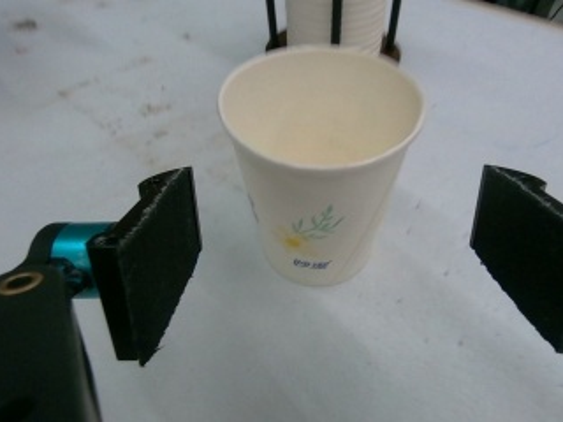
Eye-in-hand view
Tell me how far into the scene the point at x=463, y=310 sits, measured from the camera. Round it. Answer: About 16 centimeters
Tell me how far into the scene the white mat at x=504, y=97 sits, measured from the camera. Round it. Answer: About 26 centimeters
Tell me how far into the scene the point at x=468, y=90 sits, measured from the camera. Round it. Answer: About 27 centimeters
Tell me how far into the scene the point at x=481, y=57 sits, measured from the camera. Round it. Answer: About 31 centimeters
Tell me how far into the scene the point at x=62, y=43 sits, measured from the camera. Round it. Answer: About 35 centimeters
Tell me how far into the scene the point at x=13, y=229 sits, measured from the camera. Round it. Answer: About 20 centimeters
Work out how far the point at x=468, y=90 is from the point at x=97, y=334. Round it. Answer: About 28 centimeters
